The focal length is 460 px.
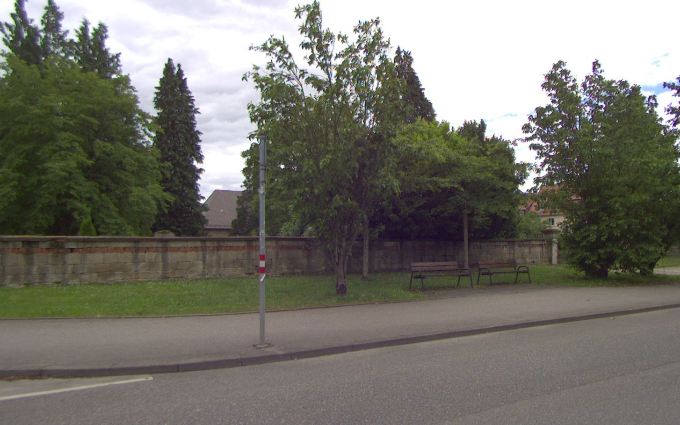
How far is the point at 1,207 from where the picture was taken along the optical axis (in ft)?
94.1

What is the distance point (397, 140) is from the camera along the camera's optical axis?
12.8 meters

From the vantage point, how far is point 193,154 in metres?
51.3

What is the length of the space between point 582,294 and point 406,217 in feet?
26.3

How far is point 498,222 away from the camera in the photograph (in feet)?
73.7

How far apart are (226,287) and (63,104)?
24.2m

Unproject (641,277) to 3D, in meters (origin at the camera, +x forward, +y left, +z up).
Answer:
(16.10, -10.74, -2.21)

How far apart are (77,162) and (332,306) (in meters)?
27.6

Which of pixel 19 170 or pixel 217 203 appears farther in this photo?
pixel 217 203

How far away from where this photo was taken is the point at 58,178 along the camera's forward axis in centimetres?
3034

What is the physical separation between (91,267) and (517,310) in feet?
37.3

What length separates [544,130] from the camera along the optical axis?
18.0 metres

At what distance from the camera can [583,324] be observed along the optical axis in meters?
8.40

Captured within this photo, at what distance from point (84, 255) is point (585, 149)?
638 inches

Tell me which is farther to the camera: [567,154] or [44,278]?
[567,154]

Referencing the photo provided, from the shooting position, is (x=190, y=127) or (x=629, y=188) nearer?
(x=629, y=188)

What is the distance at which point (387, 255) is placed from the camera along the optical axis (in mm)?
19140

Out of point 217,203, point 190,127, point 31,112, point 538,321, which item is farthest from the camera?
point 217,203

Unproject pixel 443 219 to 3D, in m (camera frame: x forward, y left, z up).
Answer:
(19.40, -4.39, -0.31)

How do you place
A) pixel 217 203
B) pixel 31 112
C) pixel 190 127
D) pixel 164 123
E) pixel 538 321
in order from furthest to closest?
pixel 217 203 → pixel 190 127 → pixel 164 123 → pixel 31 112 → pixel 538 321

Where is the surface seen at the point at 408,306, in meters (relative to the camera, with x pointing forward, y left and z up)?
(9.70, -1.45, -1.93)

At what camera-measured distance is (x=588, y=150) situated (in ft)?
49.5

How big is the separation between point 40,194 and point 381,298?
83.1 feet
